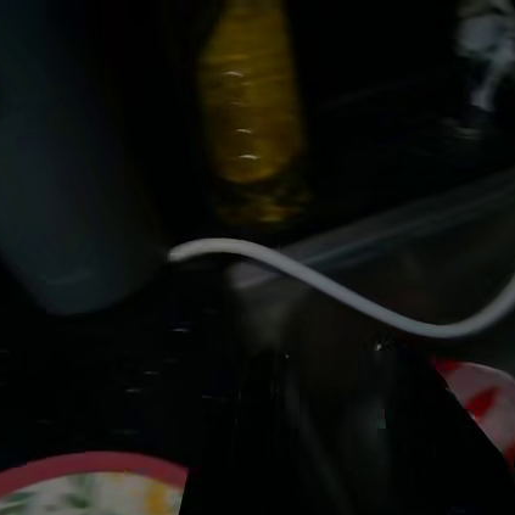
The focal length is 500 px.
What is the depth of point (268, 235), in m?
0.407
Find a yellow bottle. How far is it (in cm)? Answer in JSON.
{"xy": [248, 98], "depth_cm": 37.6}
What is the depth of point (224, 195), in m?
0.412
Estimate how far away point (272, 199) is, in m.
0.412
